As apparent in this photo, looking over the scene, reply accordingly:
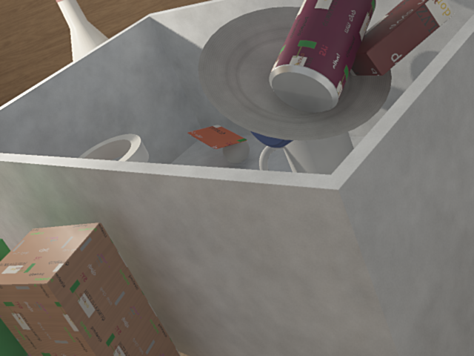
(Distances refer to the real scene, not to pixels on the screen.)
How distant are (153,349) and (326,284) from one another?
0.195 metres

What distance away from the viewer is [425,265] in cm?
38.0

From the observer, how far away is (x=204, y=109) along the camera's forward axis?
98.9 centimetres

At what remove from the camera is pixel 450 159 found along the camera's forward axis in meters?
0.396

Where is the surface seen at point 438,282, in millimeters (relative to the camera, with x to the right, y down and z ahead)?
(132, 69, 394)

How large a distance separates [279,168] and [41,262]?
1.447 ft

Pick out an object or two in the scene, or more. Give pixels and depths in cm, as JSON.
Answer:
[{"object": "card", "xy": [217, 136], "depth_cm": 87.6}, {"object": "can", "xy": [320, 53], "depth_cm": 52.1}]

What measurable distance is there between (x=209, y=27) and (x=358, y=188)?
1.965 ft

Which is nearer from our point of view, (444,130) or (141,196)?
(444,130)

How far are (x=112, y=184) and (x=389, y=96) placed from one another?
16.28 inches

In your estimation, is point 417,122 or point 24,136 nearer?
point 417,122

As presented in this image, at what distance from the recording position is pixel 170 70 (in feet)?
3.188

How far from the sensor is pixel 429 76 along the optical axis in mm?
378

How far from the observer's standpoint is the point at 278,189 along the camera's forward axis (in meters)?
0.338

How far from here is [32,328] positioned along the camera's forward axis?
0.453 meters

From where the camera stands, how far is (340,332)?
15.24 inches

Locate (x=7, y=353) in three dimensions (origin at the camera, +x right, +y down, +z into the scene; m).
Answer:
(-0.187, 0.143, 0.492)

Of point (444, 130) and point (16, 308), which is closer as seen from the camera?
point (444, 130)
